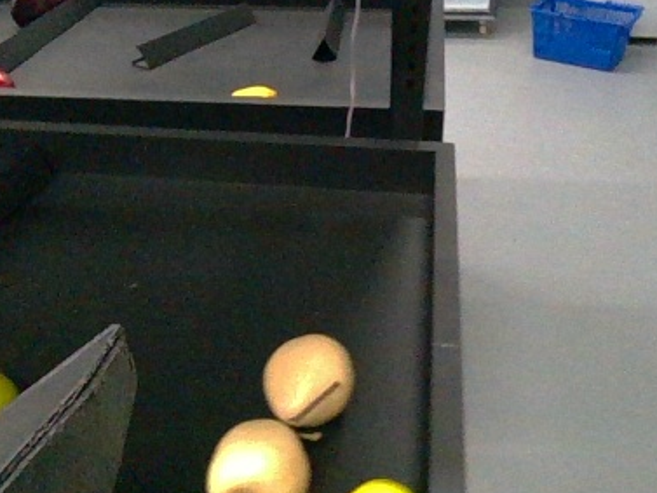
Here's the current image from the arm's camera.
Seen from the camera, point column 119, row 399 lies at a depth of 0.10 m.
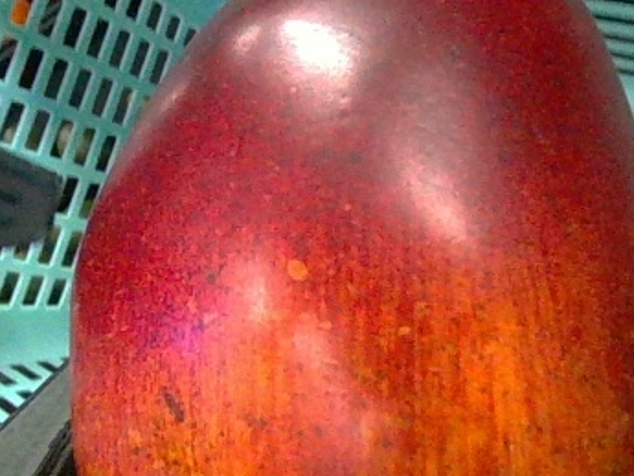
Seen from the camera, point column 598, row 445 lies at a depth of 0.06 m.
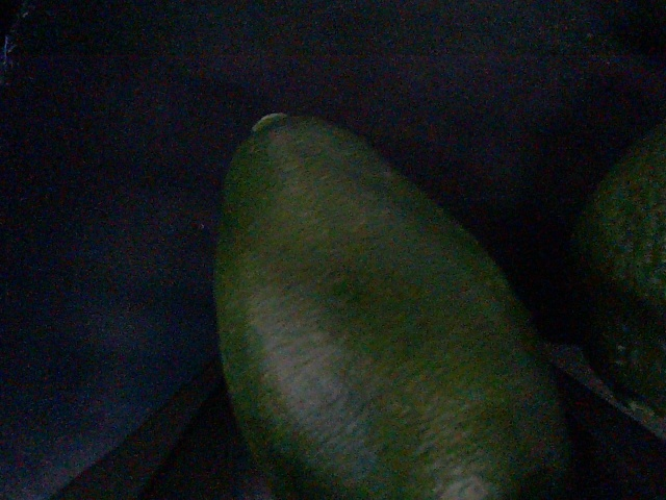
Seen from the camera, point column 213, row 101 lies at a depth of 0.13 m.
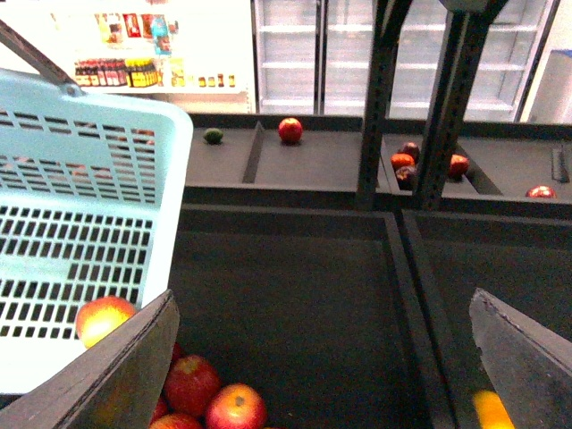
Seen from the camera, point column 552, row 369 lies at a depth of 0.07 m.
